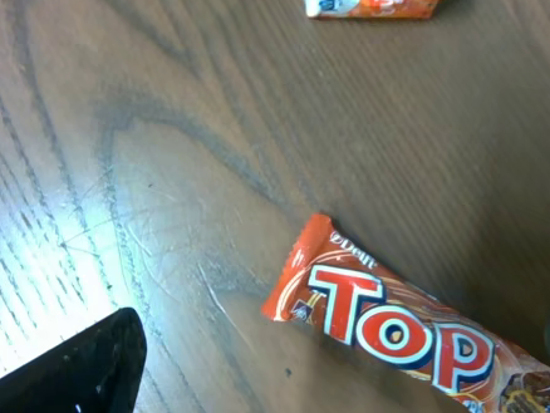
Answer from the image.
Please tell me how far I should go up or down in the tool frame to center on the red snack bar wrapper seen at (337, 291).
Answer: In the gripper frame, the vertical correction needed to align with the red snack bar wrapper seen at (337, 291) is 4.5 centimeters down.
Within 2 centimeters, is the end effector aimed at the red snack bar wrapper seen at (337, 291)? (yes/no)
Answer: no
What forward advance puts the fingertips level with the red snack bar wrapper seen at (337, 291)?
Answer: The red snack bar wrapper seen at (337, 291) is 7.3 centimeters ahead.
